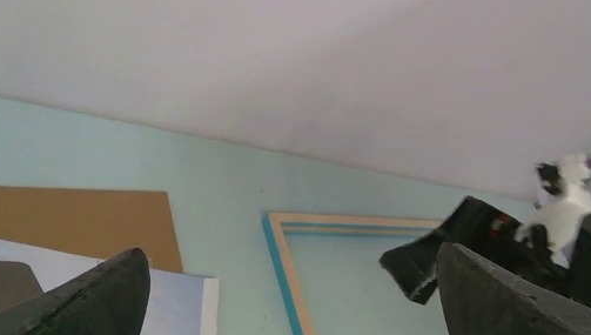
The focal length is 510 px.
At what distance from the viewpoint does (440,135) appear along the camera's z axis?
2.698 feet

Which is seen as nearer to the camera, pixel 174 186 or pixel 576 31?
pixel 174 186

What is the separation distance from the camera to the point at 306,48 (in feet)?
2.163

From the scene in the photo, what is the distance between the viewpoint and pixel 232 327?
538 mm

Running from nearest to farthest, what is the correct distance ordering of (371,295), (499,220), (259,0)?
(499,220) → (259,0) → (371,295)

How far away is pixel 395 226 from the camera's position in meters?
0.755

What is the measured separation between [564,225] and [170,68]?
18.75 inches

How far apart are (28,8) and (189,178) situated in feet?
0.866

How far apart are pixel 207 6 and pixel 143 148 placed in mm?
203

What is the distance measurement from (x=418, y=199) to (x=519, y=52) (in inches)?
10.75

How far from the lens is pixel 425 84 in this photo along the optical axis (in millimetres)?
737

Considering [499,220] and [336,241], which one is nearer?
[499,220]

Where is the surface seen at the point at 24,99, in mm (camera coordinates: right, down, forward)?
(-341, -85, 636)

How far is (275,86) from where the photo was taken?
0.693 meters

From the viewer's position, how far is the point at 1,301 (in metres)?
0.457

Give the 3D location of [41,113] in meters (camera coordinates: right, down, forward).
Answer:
(-0.319, -0.067, 0.635)

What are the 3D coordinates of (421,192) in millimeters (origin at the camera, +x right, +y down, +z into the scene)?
(216, 43, 867)

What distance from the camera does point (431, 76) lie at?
28.84 inches

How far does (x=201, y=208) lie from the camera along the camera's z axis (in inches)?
25.12

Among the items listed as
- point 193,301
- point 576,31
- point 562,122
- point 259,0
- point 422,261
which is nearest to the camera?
point 422,261

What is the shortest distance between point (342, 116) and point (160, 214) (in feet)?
1.005

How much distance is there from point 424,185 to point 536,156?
21.5cm

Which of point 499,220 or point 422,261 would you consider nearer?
point 499,220
